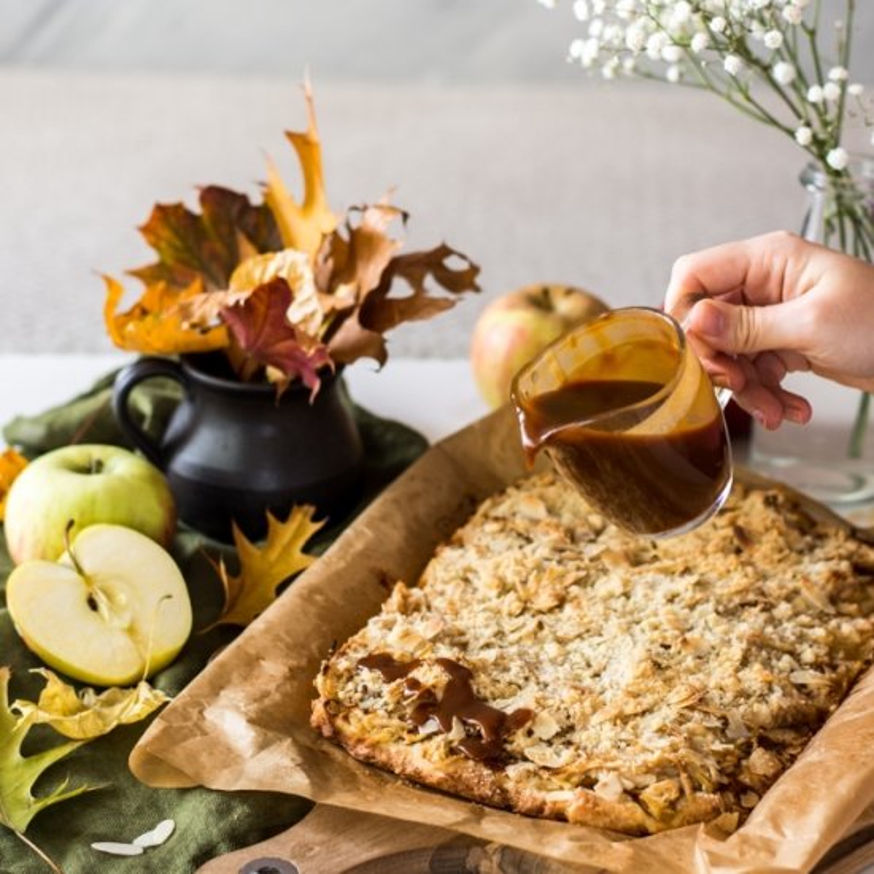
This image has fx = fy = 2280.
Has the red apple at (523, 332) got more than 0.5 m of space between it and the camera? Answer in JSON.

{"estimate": true}

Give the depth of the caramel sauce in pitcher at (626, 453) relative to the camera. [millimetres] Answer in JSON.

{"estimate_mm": 878}

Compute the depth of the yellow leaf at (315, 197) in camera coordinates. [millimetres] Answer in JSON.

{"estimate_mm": 1064}

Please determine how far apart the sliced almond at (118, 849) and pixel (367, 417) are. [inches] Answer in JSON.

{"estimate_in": 13.4}

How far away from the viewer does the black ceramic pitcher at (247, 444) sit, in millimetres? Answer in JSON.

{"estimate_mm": 1037}

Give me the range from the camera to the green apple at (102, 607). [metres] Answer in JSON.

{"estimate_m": 0.959}

